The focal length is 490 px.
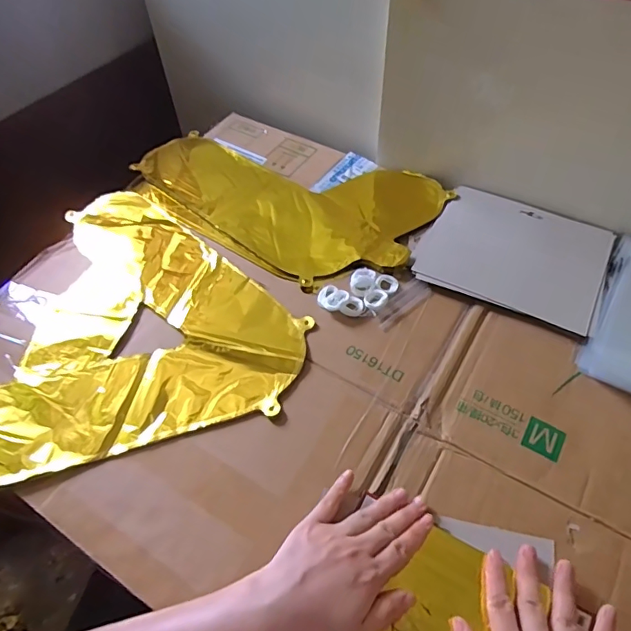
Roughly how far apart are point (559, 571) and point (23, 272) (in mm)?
653

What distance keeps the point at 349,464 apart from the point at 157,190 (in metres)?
0.474

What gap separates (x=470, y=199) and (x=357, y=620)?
50.2 centimetres

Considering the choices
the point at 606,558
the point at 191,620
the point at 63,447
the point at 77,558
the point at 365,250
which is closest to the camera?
the point at 191,620

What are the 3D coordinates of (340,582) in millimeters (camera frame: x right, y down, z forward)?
(18, 194, 359)

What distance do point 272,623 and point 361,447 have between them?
0.165 m

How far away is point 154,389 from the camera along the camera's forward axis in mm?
493

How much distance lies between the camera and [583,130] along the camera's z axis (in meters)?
0.643

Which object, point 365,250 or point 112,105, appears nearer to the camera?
point 365,250

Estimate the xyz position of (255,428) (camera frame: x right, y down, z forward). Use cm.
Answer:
(-5.7, 10.7, 46.9)

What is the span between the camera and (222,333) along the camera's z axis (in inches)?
20.90

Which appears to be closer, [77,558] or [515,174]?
[515,174]

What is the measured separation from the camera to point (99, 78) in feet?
3.089

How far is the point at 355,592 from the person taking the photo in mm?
360

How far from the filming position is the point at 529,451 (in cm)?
45.2

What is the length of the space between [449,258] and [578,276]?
145 millimetres

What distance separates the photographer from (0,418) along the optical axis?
19.04 inches

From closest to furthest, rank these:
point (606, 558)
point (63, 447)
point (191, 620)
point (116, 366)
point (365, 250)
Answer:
point (191, 620), point (606, 558), point (63, 447), point (116, 366), point (365, 250)

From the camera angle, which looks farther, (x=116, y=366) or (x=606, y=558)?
(x=116, y=366)

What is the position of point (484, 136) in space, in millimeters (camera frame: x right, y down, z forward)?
(230, -243, 669)

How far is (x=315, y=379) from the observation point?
1.634 feet

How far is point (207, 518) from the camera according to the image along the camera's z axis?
16.62 inches

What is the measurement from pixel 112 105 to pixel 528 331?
0.867 metres
